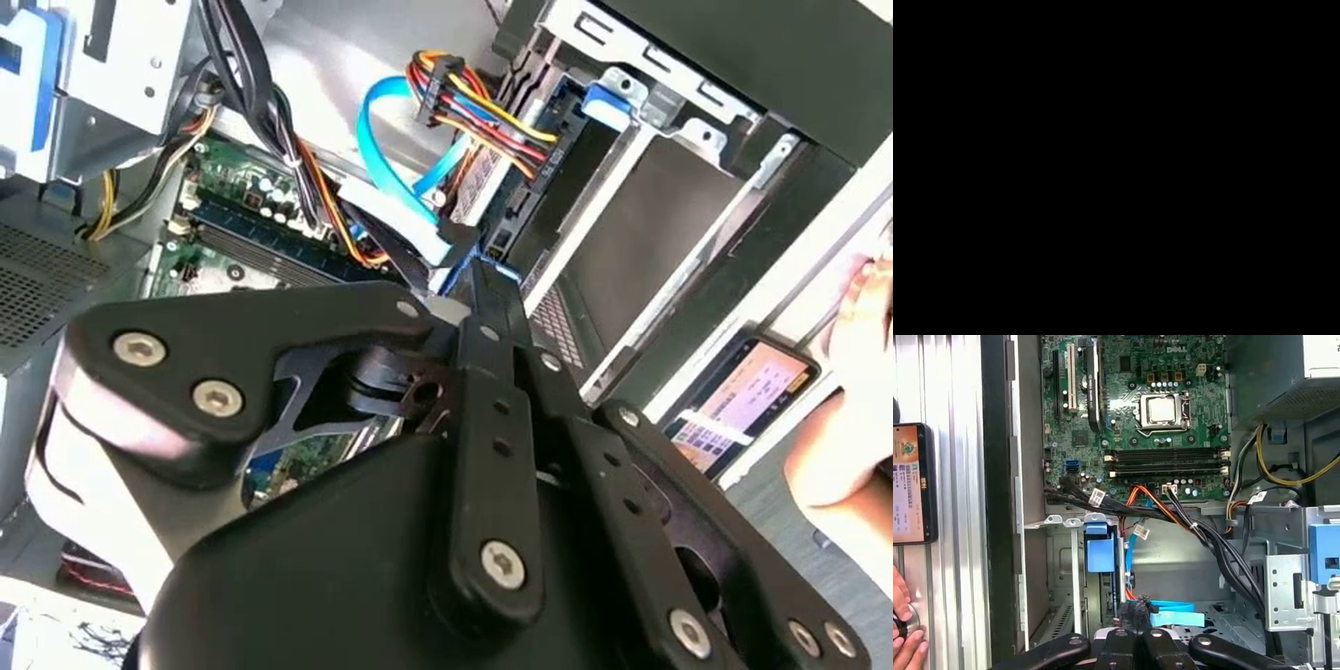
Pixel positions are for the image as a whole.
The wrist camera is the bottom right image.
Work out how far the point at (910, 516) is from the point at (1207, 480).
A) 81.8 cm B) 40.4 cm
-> B
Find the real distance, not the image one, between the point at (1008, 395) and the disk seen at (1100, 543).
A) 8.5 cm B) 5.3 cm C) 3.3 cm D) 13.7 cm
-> D
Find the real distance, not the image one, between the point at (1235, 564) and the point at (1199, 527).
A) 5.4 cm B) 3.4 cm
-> A
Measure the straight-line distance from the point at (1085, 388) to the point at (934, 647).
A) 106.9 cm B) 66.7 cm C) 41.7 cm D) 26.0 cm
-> C
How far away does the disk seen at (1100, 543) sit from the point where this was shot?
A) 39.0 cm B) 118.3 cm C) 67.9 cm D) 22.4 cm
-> D
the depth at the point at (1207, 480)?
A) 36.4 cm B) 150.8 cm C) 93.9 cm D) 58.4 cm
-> A
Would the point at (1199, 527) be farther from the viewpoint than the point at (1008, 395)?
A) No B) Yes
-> B
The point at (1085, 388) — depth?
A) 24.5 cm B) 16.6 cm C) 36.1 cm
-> C
